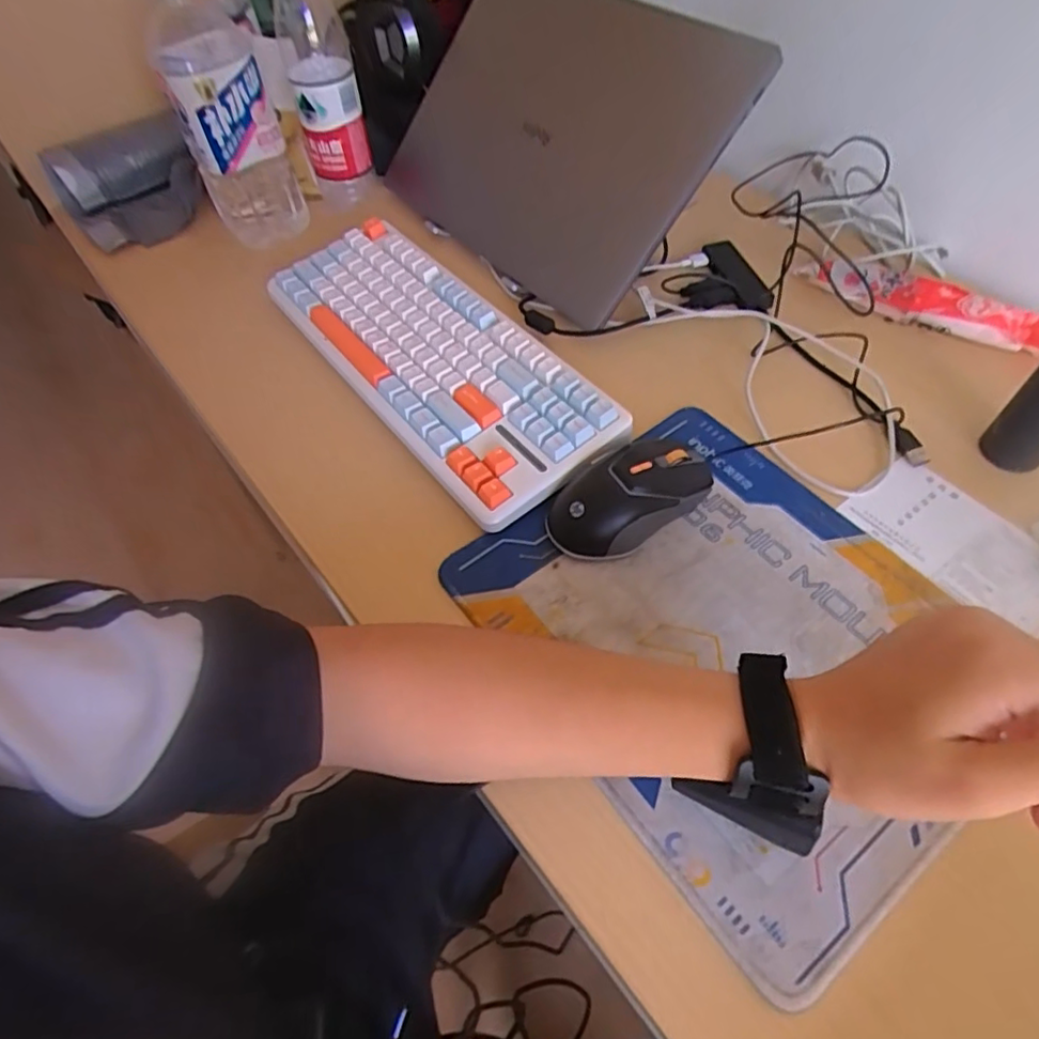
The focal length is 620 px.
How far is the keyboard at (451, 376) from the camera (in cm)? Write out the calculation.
Opposite edges: (336, 238), (564, 484)
Physical span ~ 27.9 cm
Span in the image = sqrt((564 - 336)**2 + (484 - 238)**2) = 335 px
Distance = focal length * physical span / span in the image = 620 * 27.9 / 335 = 51.6 cm
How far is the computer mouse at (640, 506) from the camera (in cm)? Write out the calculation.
Opposite edges: (558, 550), (698, 453)
Physical span ~ 11.6 cm
Span in the image = sqrt((698 - 558)**2 + (550 - 453)**2) = 170 px
Distance = focal length * physical span / span in the image = 620 * 11.6 / 170 = 42.3 cm
